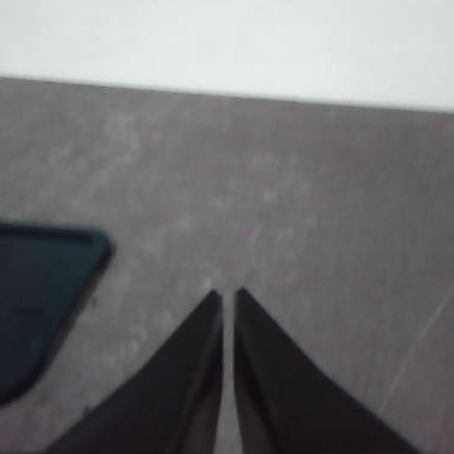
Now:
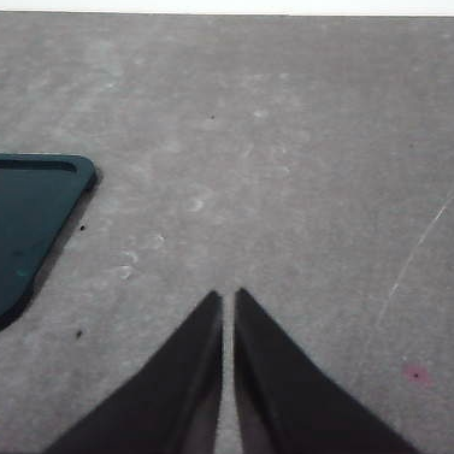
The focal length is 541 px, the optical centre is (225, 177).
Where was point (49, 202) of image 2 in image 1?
[64, 274]
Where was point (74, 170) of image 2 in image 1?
[89, 243]
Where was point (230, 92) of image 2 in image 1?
[241, 172]
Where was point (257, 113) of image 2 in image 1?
[266, 196]
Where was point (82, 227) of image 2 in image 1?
[94, 301]
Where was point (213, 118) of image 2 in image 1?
[224, 198]
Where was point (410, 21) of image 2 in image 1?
[414, 113]
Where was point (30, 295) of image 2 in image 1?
[41, 368]
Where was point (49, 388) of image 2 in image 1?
out of view
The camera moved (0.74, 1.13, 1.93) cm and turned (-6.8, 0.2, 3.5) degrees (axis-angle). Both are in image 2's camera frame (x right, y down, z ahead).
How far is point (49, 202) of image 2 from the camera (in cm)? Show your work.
Match in image 1: (64, 274)
Lens distortion: small
Corrected for the turn = (64, 274) rotated by (6.8, -0.2, -3.5) degrees = (69, 218)
Disparity in x = 69 - 49 = 20 px
Pixels from centre = 69 - 225 = -156 px
Depth = (focal length * move right - pixels from centre * move ahead) / disparity = (541 * 0.74 - (-156) * 1.93) / 20 = (400.34 - (-301.08)) / 20 = 701.42 / 20 = 35.1 cm
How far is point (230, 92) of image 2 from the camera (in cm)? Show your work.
Match in image 1: (241, 172)
Lens distortion: small
Corrected for the turn = (241, 172) rotated by (6.8, -0.2, -3.5) degrees = (237, 107)
Disparity in y = 107 - 92 = 15 px
Pixels from centre = 107 - 177 = -70 px
Depth = (focal length * move down - pixels from centre * move ahead) / disparity = (541 * 1.13 - (-70) * 1.93) / 15 = (611.33 - (-135.1)) / 15 = 746.43 / 15 = 49.8 cm
